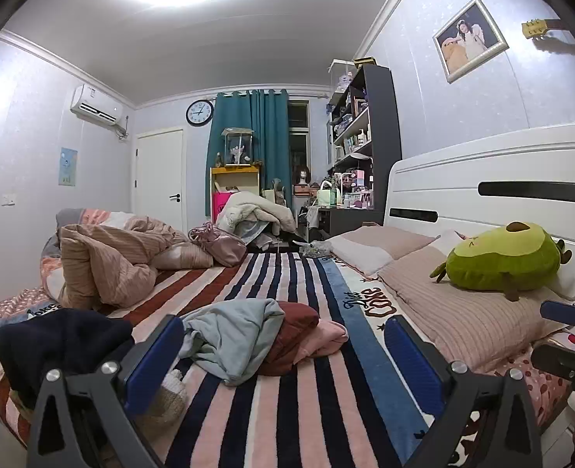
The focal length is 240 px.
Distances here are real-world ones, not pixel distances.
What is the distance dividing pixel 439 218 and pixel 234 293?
100.6 cm

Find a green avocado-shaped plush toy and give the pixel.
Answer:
[503, 262]

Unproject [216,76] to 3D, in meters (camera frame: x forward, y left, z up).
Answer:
(2.598, 0.940, 2.119)

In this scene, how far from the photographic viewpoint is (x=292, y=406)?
1.005 ft

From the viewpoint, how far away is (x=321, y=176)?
10.528 ft

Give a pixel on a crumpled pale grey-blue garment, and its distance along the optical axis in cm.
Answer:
(231, 334), 40.9 cm

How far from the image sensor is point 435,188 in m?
1.054

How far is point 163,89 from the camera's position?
2.639 m

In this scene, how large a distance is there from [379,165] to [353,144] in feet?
2.333

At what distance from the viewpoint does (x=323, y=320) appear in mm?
492

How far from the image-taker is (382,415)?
0.267 meters

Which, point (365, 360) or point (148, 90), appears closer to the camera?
point (365, 360)

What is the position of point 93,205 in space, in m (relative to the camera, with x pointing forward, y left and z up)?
(2.185, 2.355, 0.393)

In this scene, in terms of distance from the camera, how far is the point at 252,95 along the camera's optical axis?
9.659 feet

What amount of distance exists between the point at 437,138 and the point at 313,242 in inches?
40.44

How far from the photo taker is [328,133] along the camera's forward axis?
3074mm

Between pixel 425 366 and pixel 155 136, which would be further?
pixel 155 136

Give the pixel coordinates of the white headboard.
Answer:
(491, 186)

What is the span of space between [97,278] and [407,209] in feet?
5.082

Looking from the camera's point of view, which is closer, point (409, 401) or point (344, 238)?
point (409, 401)

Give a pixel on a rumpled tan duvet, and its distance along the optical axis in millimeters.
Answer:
[106,264], 543 millimeters
